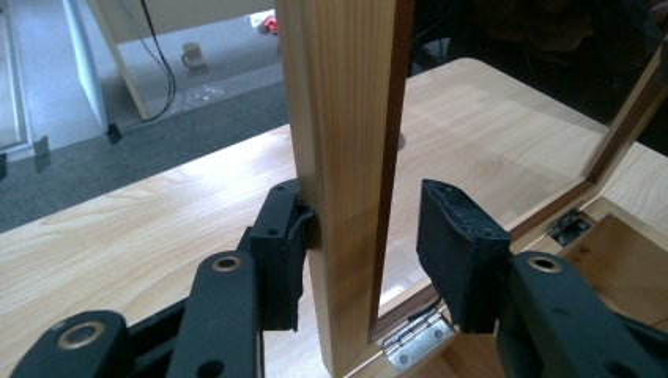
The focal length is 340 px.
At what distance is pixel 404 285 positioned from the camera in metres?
0.28

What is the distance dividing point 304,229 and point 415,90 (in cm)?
42.0

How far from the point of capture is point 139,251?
29.2cm

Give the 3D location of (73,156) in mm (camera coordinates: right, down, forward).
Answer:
(-1015, -126, 1319)

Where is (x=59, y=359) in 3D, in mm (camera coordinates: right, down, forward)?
(-39, 24, 48)

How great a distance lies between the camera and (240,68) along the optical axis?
1796 mm

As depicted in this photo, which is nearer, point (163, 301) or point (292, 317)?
point (292, 317)

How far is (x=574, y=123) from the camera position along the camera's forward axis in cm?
42.8

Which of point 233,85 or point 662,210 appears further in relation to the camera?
point 233,85

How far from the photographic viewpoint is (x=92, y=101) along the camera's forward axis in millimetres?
1449

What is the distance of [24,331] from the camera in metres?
0.24

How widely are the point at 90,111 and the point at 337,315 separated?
71.49 inches

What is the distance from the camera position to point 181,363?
1.83 inches

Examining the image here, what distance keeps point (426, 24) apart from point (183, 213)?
1397 millimetres

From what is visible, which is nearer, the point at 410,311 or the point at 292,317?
the point at 292,317

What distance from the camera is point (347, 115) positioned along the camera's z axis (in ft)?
0.24

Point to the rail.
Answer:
(342, 158)

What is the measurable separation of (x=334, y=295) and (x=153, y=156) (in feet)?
4.67
